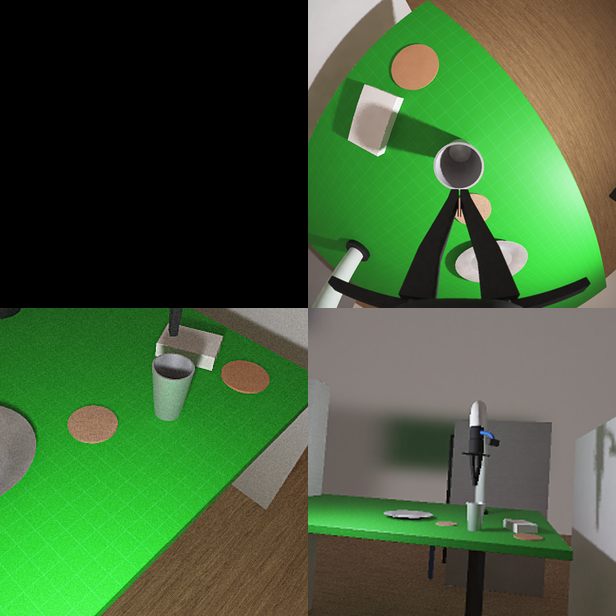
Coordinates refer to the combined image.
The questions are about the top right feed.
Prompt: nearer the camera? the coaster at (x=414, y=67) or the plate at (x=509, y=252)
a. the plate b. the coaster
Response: b

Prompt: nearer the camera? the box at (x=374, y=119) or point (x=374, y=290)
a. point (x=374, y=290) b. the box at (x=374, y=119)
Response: b

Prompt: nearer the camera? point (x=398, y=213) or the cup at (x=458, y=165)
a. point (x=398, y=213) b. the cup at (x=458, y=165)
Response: b

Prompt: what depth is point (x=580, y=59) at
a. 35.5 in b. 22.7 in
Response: a

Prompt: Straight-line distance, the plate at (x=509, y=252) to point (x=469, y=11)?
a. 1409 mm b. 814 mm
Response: a

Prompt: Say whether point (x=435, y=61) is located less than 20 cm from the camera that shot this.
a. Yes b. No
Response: b

